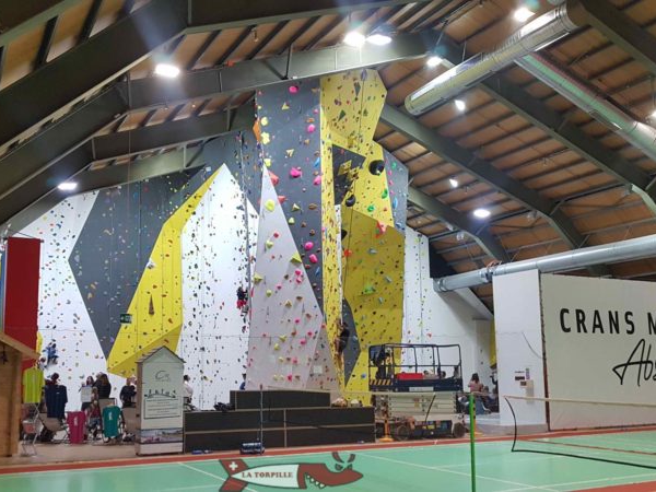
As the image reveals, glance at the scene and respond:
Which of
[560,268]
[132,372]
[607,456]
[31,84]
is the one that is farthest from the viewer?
[560,268]

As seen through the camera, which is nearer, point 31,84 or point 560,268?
point 31,84

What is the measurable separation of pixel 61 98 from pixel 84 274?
1217cm

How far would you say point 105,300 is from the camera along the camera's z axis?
68.0ft

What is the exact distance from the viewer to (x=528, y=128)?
71.9 feet

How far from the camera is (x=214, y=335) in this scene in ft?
71.8

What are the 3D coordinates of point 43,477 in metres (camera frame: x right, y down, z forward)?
(-4.15, 3.37, 9.91)

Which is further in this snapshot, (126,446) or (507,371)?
(507,371)

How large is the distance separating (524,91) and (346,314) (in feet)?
27.4

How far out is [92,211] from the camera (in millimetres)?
20978

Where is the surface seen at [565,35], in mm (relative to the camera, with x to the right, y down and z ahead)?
(5288, -4691, 15759)

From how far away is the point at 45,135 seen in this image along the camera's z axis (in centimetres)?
1279

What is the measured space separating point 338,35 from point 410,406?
9087 mm

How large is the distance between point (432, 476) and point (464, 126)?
1465cm

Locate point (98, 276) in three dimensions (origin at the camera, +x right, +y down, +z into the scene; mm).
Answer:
(-6968, 914, 20774)

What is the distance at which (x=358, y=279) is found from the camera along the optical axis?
21.7m

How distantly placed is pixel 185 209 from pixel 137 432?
1063 centimetres

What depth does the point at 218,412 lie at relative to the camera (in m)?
13.5

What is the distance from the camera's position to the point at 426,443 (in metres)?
15.2

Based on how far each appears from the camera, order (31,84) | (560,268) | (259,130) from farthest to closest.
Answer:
(560,268)
(259,130)
(31,84)

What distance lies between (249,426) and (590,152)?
44.8ft

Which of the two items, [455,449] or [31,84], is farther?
[455,449]

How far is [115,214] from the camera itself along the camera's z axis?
2135 centimetres
